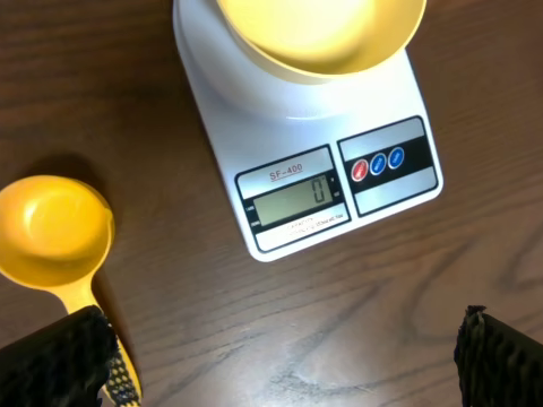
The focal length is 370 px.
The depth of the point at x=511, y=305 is 287 millimetres.
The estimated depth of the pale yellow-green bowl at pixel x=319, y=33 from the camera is 229 millimetres.
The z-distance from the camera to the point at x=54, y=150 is 242 millimetres.
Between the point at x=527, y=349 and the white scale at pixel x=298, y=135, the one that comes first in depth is the point at x=527, y=349.
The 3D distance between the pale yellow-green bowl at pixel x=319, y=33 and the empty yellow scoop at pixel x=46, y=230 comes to 209 millimetres.
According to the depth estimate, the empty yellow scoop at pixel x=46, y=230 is 232 millimetres from the camera.
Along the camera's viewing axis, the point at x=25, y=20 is 243 millimetres out.
